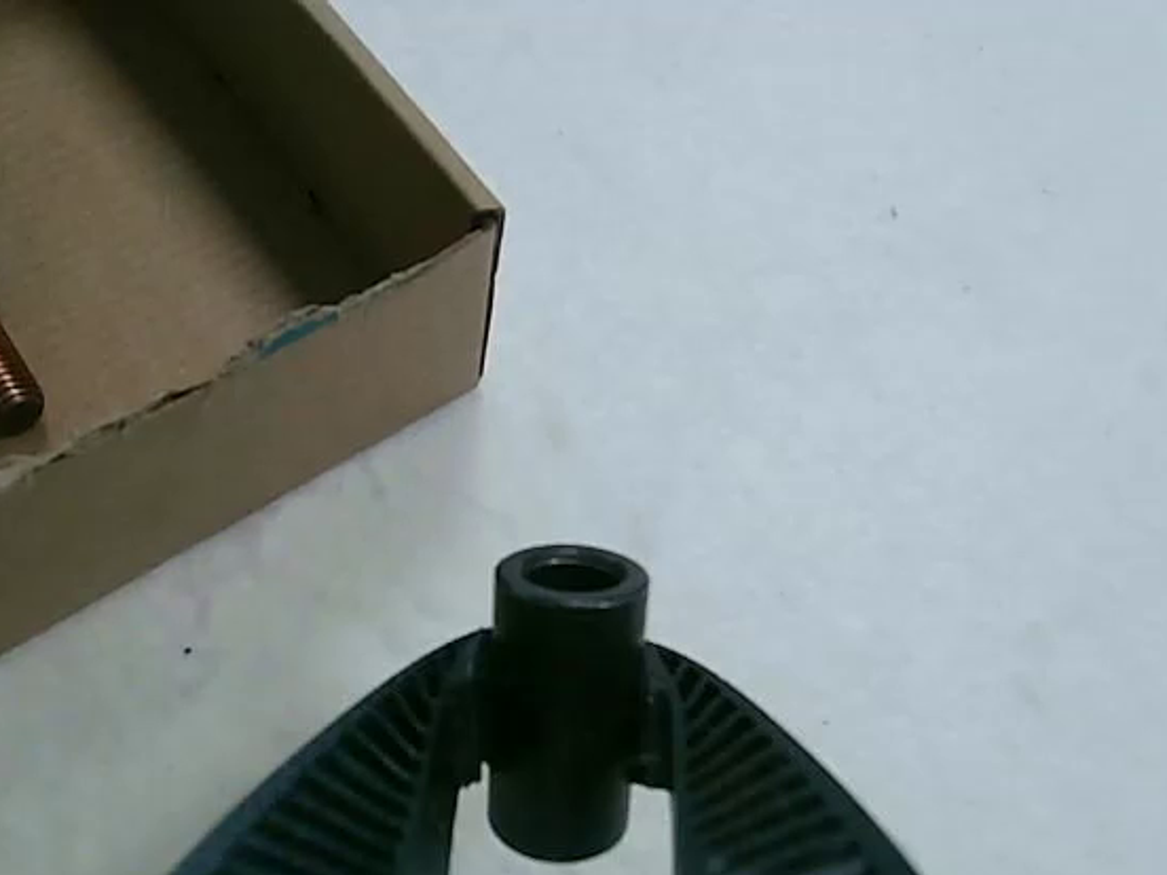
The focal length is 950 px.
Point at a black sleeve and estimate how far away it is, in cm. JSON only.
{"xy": [569, 685], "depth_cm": 12.1}
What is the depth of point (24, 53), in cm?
23.1
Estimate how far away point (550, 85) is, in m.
0.25
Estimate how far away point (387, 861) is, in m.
0.09
